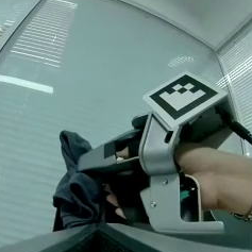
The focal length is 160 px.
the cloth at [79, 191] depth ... 17 cm
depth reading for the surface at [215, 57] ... 123 cm
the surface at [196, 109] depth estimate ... 15 cm
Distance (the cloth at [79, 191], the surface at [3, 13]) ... 88 cm
